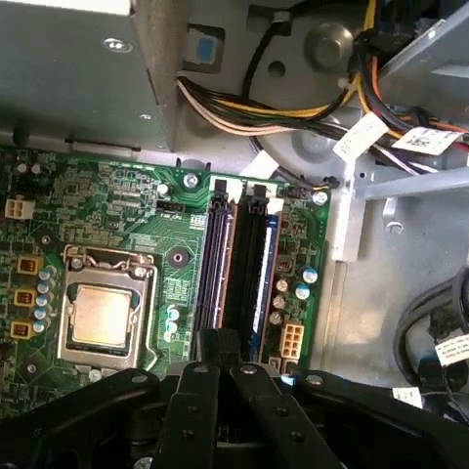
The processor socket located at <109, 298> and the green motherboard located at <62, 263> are 34 millimetres apart.
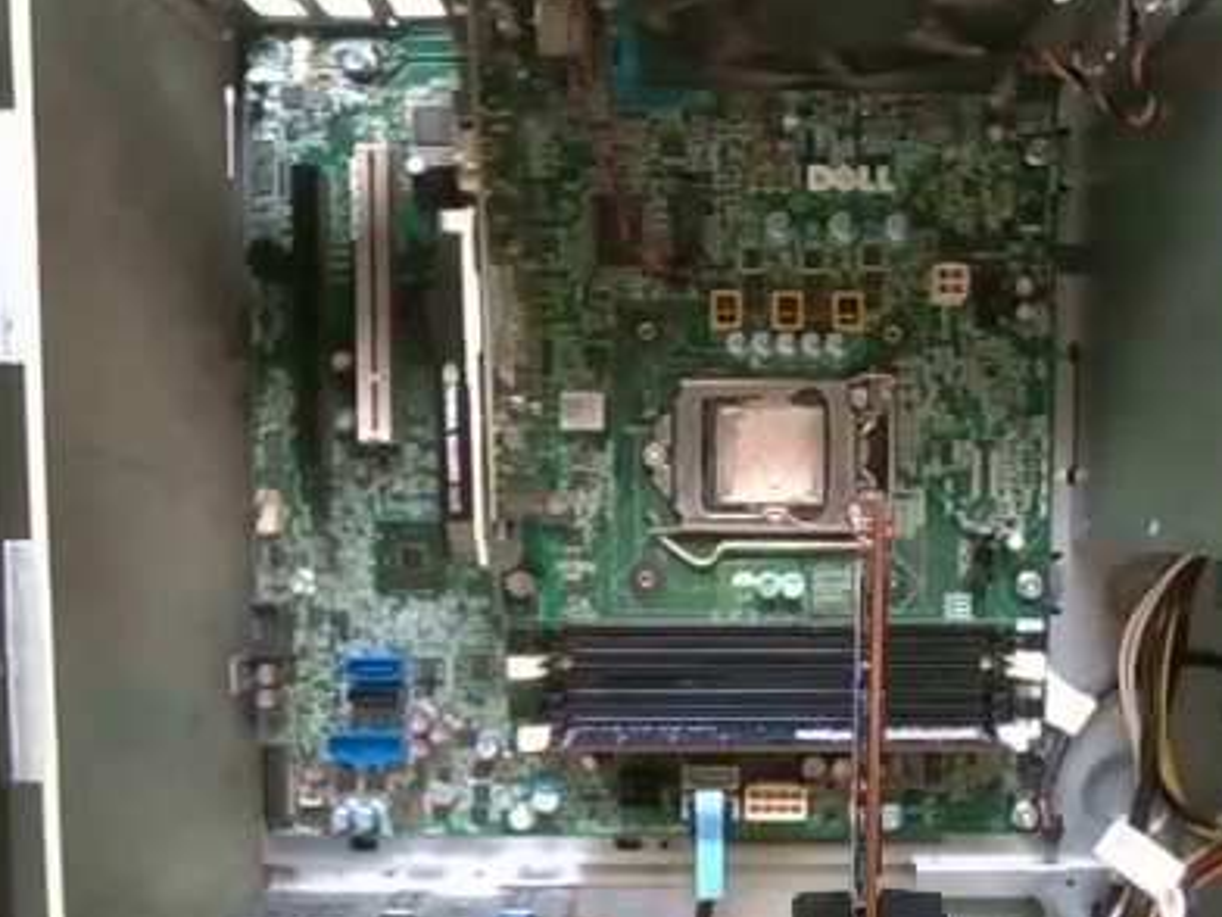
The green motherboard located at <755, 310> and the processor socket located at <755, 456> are 45 millimetres apart.
